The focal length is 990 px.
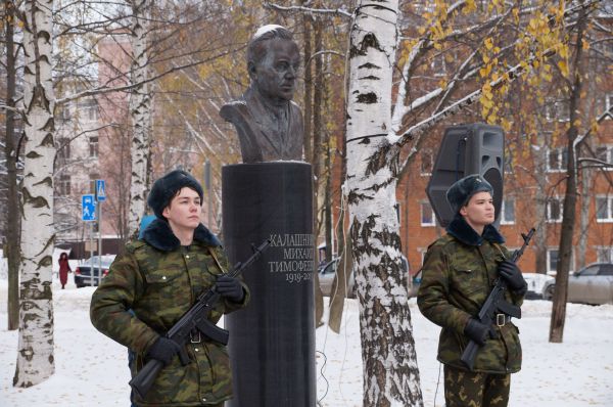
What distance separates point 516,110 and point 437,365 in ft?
16.8

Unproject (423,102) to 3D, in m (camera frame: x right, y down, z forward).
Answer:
(1.27, -1.09, 10.70)

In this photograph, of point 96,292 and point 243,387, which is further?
point 243,387

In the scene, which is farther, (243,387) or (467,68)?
(467,68)

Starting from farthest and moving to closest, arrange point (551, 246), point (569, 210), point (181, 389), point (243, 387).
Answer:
point (551, 246) → point (569, 210) → point (243, 387) → point (181, 389)

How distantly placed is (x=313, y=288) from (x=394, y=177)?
4.53 feet

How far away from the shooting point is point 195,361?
197 inches

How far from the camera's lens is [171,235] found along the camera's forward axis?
5.12 m

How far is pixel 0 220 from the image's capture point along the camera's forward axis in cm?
4388

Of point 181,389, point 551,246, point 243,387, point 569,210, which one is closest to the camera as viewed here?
point 181,389

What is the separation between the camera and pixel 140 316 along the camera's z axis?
5.09m

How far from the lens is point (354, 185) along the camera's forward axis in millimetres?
7965

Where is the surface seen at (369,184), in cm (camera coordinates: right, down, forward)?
(50, -15, 790)

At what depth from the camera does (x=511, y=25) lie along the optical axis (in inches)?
564

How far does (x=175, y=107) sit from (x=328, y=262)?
1269 centimetres

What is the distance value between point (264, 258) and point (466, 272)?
3004mm

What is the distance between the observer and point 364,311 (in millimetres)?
7918

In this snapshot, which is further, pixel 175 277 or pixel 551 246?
pixel 551 246

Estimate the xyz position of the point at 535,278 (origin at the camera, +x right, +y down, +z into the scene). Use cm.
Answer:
(792, 259, 3406)

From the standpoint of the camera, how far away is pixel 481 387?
18.8 feet

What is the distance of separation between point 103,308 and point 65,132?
59.2 m

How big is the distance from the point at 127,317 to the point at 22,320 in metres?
7.20

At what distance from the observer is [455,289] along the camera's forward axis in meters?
5.81
